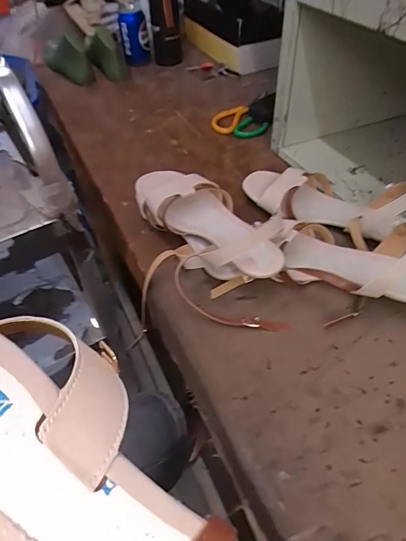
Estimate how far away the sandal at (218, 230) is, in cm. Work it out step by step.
Endpoints: (134, 187), (282, 269)
Physical span ≈ 21.6 cm
Span in the image = √((282 − 134)² + (269 − 187)²) = 169 px
Focal length ≈ 390 px
Depth = focal length × physical span / span in the image = 390 × 21.6 / 169 = 49.8 cm
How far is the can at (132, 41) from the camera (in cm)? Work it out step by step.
Endpoints: (130, 10), (139, 66)
Physical span ≈ 13.9 cm
Span in the image = √((139 − 130)² + (66 − 10)²) = 57 px
Depth = focal length × physical span / span in the image = 390 × 13.9 / 57 = 95.1 cm
